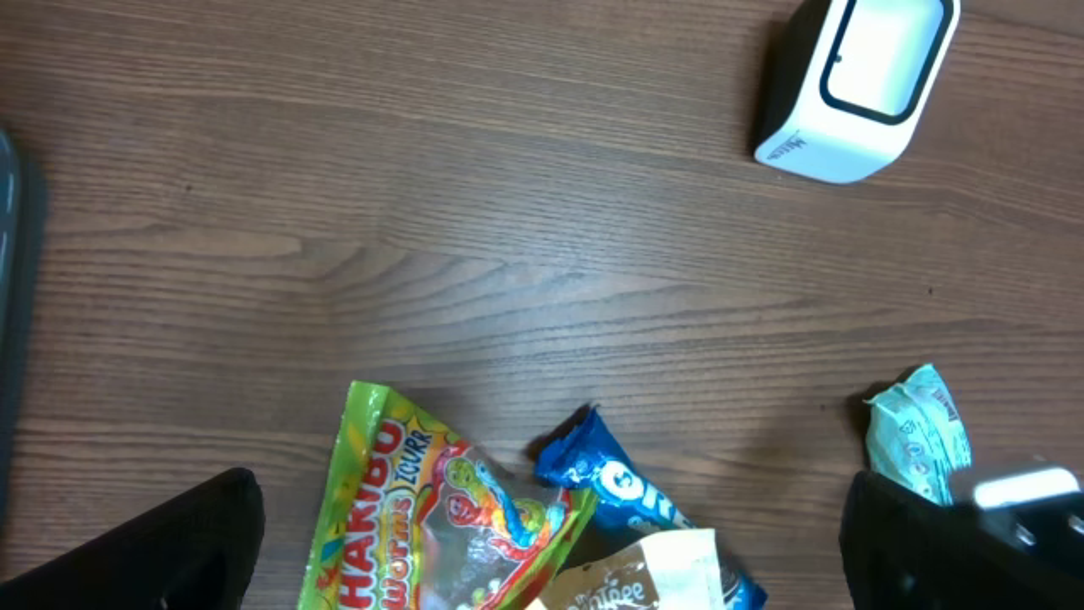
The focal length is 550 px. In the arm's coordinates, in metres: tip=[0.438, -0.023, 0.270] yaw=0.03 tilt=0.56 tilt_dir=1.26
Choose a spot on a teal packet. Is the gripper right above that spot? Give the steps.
Teal packet: pixel (917, 438)
Where the gripper would land: (456, 382)
Gap right in the picture ≈ 0.320 m
Gap up in the picture ≈ -0.036 m
Picture right, in the arm's axes = (cos(yaw), sin(yaw)) = (cos(0.03), sin(0.03)) = (1.000, 0.030)
Picture up, in the arm's axes = (-sin(yaw), cos(yaw)) = (-0.030, 1.000)
Move = gap right × picture right + gap up × picture up = 0.320 × (1.000, 0.030) + (-0.036) × (-0.030, 1.000) = (0.321, -0.026) m
Goal = tip + move = (0.438, -0.023) + (0.321, -0.026) = (0.759, -0.049) m
Length of the move = √(0.321² + (-0.026)²) = 0.322 m
Lined up (within 0.02 m)? 0.322 ≥ 0.02, so no
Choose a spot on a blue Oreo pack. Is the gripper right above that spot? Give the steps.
Blue Oreo pack: pixel (585, 460)
Where the gripper would land: (456, 382)
Gap right in the picture ≈ 0.081 m
Gap up in the picture ≈ -0.045 m
Picture right, in the arm's axes = (cos(yaw), sin(yaw)) = (cos(0.03), sin(0.03)) = (1.000, 0.030)
Picture up, in the arm's axes = (-sin(yaw), cos(yaw)) = (-0.030, 1.000)
Move = gap right × picture right + gap up × picture up = 0.081 × (1.000, 0.030) + (-0.045) × (-0.030, 1.000) = (0.082, -0.043) m
Goal = tip + move = (0.438, -0.023) + (0.082, -0.043) = (0.520, -0.066) m
Length of the move = √(0.082² + (-0.043)²) = 0.093 m
Lined up (within 0.02 m)? 0.093 ≥ 0.02, so no
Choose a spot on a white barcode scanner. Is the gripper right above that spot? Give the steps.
White barcode scanner: pixel (859, 53)
Where the gripper would land: (456, 382)
Gap right in the picture ≈ 0.246 m
Gap up in the picture ≈ 0.216 m
Picture right, in the arm's axes = (cos(yaw), sin(yaw)) = (cos(0.03), sin(0.03)) = (1.000, 0.030)
Picture up, in the arm's axes = (-sin(yaw), cos(yaw)) = (-0.030, 1.000)
Move = gap right × picture right + gap up × picture up = 0.246 × (1.000, 0.030) + 0.216 × (-0.030, 1.000) = (0.240, 0.223) m
Goal = tip + move = (0.438, -0.023) + (0.240, 0.223) = (0.678, 0.200) m
Length of the move = √(0.240² + 0.223²) = 0.328 m
Lined up (within 0.02 m)? 0.328 ≥ 0.02, so no
